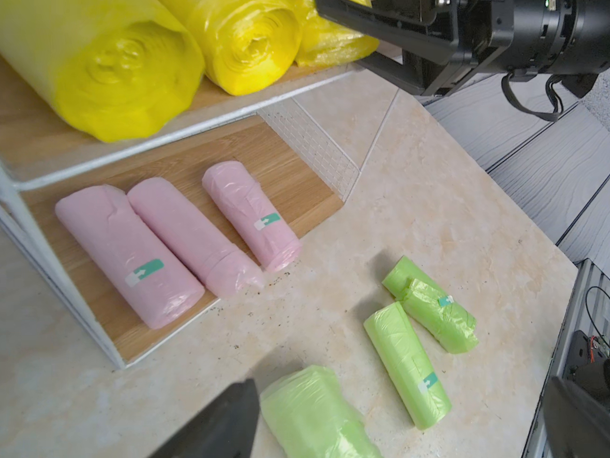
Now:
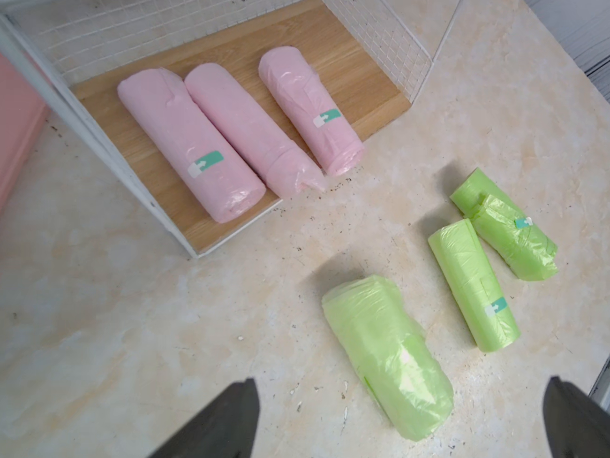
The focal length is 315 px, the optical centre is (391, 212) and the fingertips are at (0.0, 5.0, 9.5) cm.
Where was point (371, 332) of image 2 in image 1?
[309, 424]
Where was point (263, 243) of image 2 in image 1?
[198, 344]
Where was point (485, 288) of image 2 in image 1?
[416, 366]
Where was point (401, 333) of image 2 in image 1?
[339, 421]
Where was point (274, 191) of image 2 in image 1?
[213, 292]
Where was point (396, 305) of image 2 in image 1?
[334, 393]
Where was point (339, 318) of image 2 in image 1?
[277, 414]
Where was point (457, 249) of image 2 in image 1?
[390, 331]
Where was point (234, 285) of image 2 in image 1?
[163, 394]
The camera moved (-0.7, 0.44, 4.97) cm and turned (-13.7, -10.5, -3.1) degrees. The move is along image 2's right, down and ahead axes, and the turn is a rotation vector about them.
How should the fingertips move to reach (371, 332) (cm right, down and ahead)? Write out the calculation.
Same point in image 1: (309, 424)
Lens distortion: small, but non-square pixels can throw off triangulation
Depth by eye ≈ 25.9 cm
Right of the camera ≈ -1.7 cm
Down from the camera ≈ 9.2 cm
Offset = (right, down, depth) - fingertips = (-1.7, 9.2, 25.9) - (0.0, 5.0, 9.5) = (-1.7, 4.2, 16.4) cm
Between the fingers? no
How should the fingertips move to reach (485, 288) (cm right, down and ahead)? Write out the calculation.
Same point in image 1: (416, 366)
Lens distortion: small, but non-square pixels can throw off triangulation
Depth by eye ≈ 32.4 cm
Right of the camera ≈ 9.5 cm
Down from the camera ≈ 7.3 cm
Offset = (right, down, depth) - fingertips = (9.5, 7.3, 32.4) - (0.0, 5.0, 9.5) = (9.5, 2.3, 22.9) cm
Between the fingers? no
